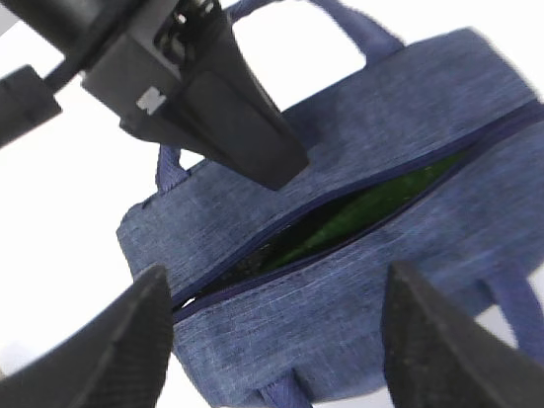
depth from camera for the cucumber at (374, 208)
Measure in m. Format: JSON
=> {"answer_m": 0.204}
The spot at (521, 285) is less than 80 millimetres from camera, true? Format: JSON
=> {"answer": false}
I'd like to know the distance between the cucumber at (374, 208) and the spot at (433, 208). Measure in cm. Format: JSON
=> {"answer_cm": 2.5}
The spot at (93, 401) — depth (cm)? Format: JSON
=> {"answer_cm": 7.1}
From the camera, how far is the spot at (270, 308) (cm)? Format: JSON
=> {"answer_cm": 19.7}
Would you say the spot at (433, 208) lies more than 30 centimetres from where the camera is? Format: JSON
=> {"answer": false}
